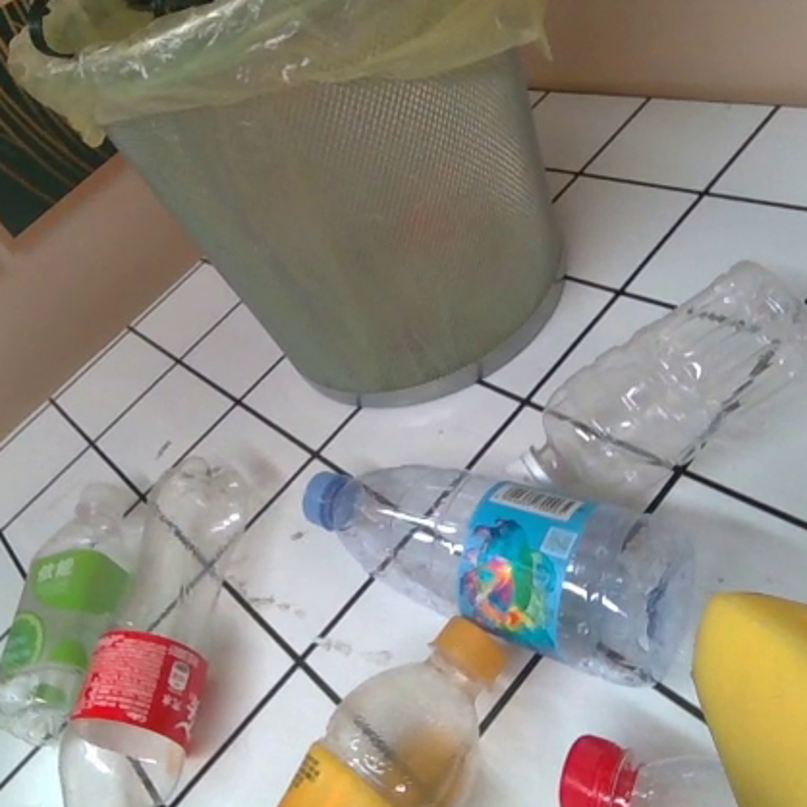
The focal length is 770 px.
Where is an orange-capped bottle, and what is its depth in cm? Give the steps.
Position in the image: (394, 746)
Opposite edges: (345, 701), (472, 774)
Span in pixels = √((472 - 345)² + (774 - 701)²) = 146 px
True span ≈ 6.1 cm
Depth = focal length · true span / span in pixels = 770 · 6.1 / 146 = 32.2 cm
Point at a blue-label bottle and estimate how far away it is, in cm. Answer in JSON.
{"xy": [524, 566], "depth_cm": 31.8}
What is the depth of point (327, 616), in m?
0.422
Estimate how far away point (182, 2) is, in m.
0.374
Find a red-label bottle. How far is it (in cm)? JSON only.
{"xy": [130, 707], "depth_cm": 37.0}
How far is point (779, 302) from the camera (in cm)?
35.5
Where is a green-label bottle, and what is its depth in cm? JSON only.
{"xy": [56, 630], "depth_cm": 43.3}
